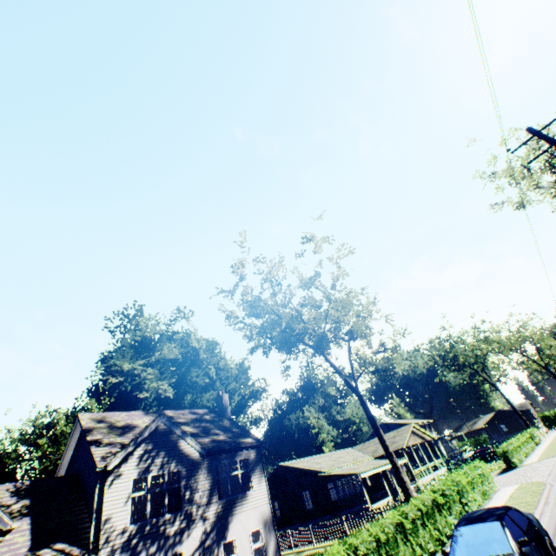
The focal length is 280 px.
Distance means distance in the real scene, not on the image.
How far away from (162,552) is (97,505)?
12.8ft

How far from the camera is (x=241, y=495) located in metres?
17.6

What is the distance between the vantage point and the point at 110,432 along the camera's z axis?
56.6 ft

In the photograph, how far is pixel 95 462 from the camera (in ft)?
46.0

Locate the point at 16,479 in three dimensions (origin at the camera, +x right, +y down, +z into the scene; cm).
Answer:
(-3262, 2505, 3462)

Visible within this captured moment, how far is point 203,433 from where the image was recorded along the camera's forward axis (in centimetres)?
2011

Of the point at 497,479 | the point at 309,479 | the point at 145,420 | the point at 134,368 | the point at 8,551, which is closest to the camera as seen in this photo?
the point at 8,551

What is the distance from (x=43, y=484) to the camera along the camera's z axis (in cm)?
1546

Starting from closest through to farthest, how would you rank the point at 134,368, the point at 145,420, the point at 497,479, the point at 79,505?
1. the point at 79,505
2. the point at 145,420
3. the point at 497,479
4. the point at 134,368

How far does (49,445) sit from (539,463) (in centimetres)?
5033

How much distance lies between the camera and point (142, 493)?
566 inches

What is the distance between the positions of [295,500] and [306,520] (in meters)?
1.97

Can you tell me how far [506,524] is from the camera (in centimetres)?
730

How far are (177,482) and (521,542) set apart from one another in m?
15.8

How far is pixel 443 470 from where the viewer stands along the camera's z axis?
36938 millimetres

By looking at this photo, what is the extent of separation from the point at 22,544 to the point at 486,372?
6919cm

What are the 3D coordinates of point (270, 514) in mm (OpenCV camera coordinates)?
(-480, 15395, 18078)

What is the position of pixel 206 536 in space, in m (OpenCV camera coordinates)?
(-3.88, 13.99, 15.05)

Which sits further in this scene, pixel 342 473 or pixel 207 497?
pixel 342 473

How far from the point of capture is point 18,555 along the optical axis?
1130cm

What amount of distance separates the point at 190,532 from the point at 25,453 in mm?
31693

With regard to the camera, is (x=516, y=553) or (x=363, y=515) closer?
(x=516, y=553)

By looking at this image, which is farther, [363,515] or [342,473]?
[342,473]
